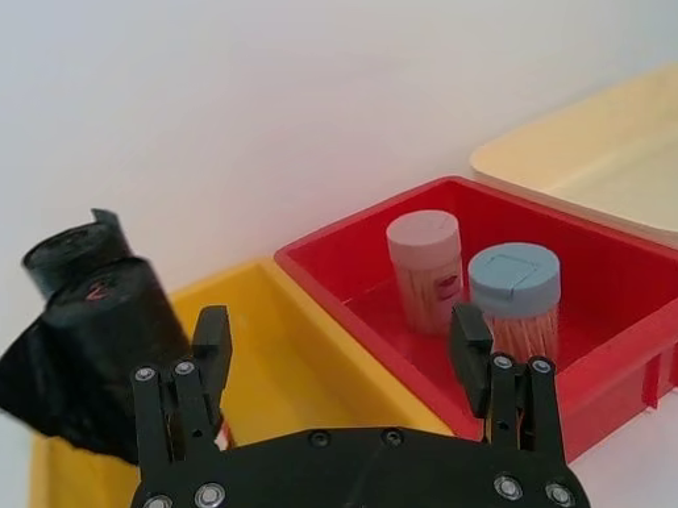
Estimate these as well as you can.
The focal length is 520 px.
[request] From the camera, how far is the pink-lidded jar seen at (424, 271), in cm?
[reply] Looks like 36.8 cm.
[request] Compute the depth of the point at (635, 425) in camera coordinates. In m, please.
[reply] About 0.299 m from the camera.
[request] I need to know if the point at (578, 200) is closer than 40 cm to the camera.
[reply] No
